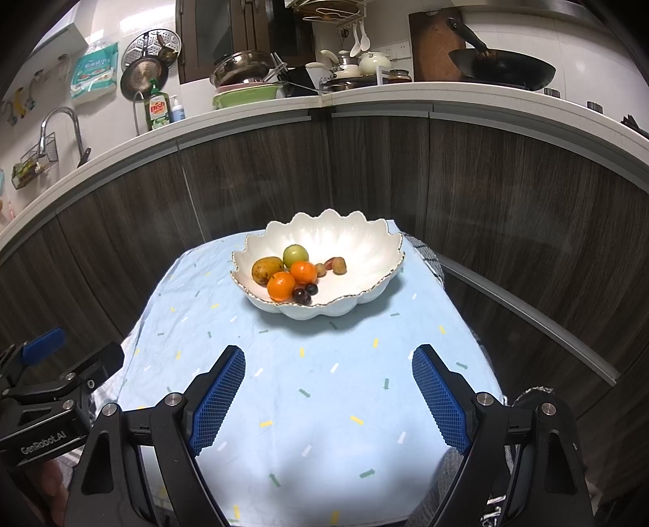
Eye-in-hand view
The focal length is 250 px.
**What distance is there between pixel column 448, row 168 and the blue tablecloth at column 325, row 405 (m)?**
0.470 m

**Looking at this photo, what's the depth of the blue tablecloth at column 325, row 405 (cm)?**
25.0 cm

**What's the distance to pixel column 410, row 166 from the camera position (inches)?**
19.8 in

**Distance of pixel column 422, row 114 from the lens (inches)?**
15.9 in

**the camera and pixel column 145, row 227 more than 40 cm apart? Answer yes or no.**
Yes

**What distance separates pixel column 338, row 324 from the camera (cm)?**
35.0 cm

